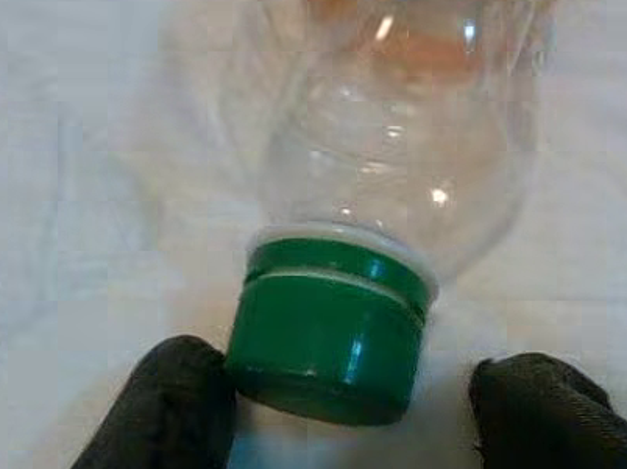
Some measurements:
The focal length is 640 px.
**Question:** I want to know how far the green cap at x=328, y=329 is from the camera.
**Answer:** Approximately 0.092 m.

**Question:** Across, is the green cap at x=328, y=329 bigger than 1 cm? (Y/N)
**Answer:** Y.

